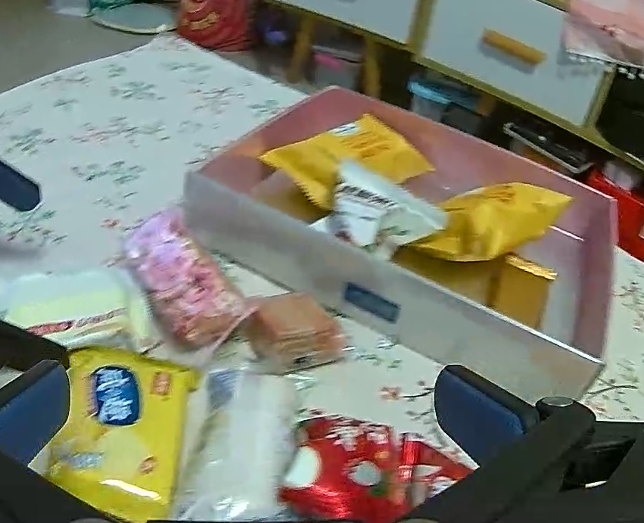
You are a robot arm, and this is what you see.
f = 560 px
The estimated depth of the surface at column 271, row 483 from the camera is 19.0 centimetres.
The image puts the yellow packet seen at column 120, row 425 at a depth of 20.9 centimetres.
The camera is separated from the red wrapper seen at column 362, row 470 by 19.2 centimetres.
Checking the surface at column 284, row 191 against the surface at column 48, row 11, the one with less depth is the surface at column 284, row 191.
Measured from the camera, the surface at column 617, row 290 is 38.9 centimetres away.
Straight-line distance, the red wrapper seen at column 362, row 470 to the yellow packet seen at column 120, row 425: 9.7 centimetres.
